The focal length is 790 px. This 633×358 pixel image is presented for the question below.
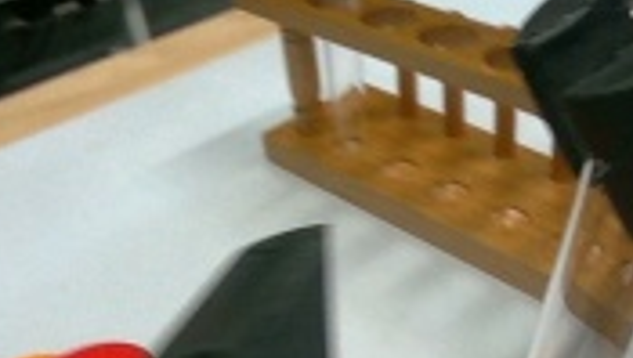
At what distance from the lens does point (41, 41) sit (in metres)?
2.19

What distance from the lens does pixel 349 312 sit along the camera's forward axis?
0.30 metres

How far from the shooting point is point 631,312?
0.09m

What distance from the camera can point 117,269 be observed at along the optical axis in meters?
0.34

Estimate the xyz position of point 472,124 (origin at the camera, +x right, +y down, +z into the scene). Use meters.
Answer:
(0.074, -0.026, 0.372)

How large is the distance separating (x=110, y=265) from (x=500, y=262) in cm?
16.1

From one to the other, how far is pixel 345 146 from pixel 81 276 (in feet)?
0.41

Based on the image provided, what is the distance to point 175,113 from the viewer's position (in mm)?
449

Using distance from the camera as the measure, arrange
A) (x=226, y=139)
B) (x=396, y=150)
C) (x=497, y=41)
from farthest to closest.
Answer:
1. (x=226, y=139)
2. (x=396, y=150)
3. (x=497, y=41)

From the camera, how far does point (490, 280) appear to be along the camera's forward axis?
0.993ft

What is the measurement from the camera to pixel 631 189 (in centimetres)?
8.1

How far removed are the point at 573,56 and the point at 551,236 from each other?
0.702ft

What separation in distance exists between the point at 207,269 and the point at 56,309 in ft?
0.19

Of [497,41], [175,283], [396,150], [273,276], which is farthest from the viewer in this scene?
[396,150]

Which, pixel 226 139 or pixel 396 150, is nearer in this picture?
pixel 396 150

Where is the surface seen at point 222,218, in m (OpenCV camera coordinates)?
(-0.040, 0.018, 0.362)

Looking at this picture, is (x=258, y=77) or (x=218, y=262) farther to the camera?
(x=258, y=77)

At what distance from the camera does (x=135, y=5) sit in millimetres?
1857

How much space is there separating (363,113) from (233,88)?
101 mm

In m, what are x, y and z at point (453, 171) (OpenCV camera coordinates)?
(0.060, -0.003, 0.342)

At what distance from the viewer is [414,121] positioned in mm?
381

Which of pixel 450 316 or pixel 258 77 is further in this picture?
pixel 258 77

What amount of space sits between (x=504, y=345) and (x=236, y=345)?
21.6 centimetres
